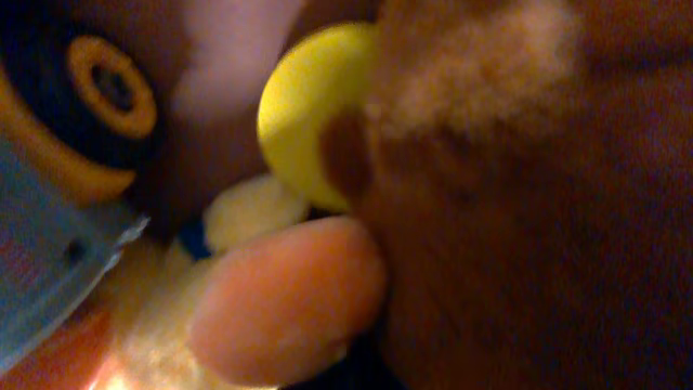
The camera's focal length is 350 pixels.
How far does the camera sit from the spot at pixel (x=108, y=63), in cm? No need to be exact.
approximately 8cm
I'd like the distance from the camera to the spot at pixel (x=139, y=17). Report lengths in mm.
approximately 87mm
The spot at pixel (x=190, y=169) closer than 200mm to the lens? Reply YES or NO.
YES
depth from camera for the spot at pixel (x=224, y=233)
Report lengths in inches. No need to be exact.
approximately 4in
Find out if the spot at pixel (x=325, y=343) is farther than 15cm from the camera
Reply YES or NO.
NO
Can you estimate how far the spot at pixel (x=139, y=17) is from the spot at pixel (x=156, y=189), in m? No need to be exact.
approximately 0.05m
